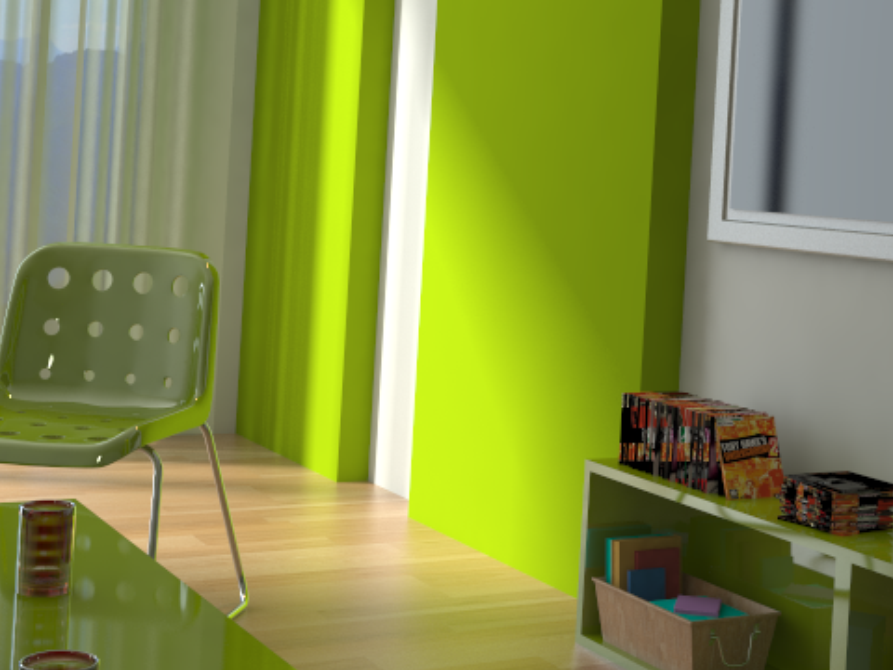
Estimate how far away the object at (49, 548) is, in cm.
230.4
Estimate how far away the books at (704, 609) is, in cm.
321.6
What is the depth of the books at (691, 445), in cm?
325.8
